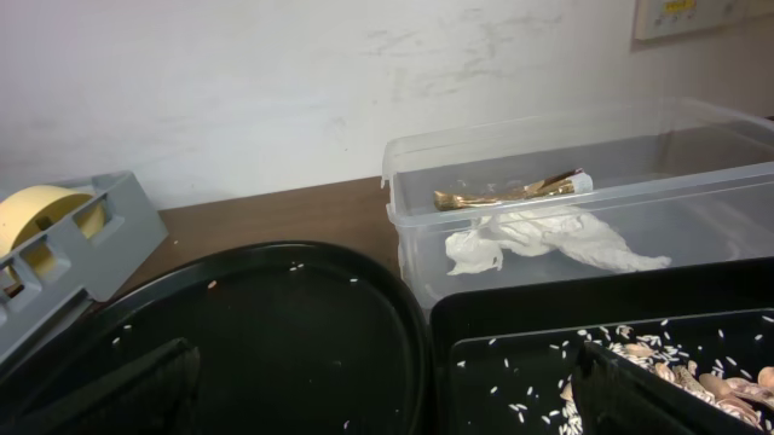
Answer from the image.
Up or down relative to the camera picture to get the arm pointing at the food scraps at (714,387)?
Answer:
down
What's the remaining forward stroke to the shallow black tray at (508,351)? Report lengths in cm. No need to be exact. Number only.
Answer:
15
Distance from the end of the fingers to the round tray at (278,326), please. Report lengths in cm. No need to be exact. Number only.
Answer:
29
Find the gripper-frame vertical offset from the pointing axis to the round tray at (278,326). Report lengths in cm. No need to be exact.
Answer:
down: 17
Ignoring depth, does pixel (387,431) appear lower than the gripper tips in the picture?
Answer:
yes
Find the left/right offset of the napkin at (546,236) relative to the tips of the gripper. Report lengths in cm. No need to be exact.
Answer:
right: 15
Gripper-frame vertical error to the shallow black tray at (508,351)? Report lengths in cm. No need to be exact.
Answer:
down: 14
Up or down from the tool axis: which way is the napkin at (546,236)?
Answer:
down
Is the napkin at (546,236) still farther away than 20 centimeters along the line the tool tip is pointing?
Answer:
yes
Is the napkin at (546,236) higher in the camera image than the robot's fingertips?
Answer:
yes
